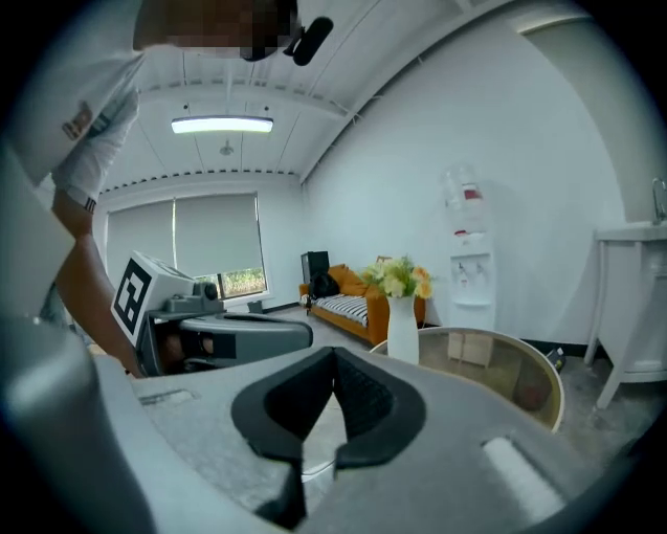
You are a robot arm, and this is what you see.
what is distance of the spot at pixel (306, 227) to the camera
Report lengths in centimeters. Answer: Approximately 356.1 centimeters
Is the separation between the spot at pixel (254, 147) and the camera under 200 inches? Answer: Yes
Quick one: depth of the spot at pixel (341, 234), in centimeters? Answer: Approximately 248.8 centimeters
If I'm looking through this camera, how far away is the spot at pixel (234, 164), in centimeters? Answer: Approximately 249.8 centimeters
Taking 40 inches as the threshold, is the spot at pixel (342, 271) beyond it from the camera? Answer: Yes
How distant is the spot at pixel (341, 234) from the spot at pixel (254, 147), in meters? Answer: Approximately 2.195 meters
